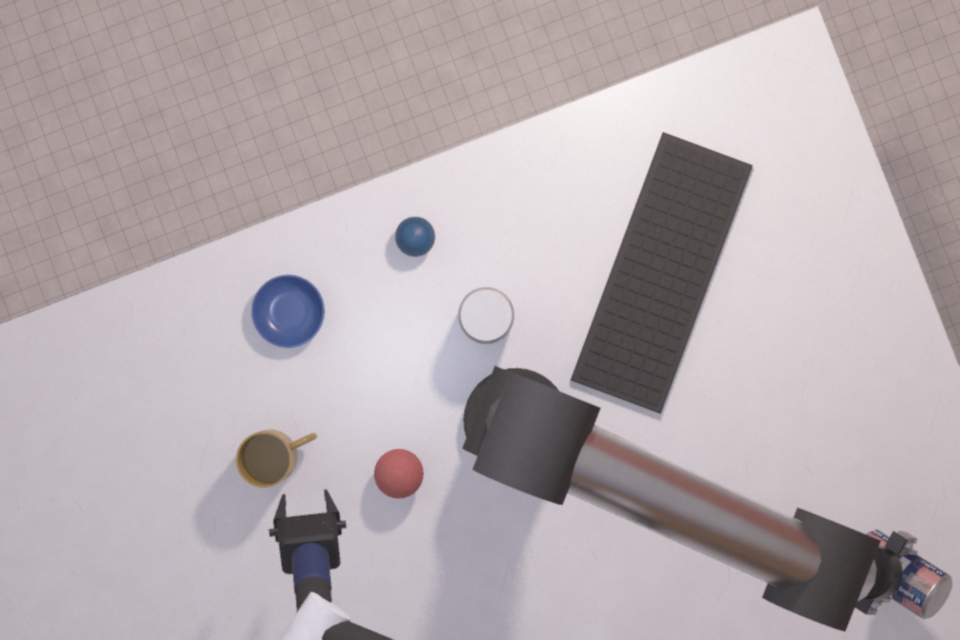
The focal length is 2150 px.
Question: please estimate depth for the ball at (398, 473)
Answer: Approximately 2.83 meters

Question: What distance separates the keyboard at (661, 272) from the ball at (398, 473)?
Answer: Approximately 0.44 meters

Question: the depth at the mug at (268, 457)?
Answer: Approximately 2.89 meters

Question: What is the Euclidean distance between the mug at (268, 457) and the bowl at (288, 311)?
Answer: Approximately 0.20 meters

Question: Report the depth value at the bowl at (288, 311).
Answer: Approximately 2.90 meters

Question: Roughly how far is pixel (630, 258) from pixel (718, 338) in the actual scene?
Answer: Approximately 0.16 meters

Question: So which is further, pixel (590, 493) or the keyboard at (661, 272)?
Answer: The keyboard at (661, 272)

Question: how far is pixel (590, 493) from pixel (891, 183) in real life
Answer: Approximately 1.64 meters

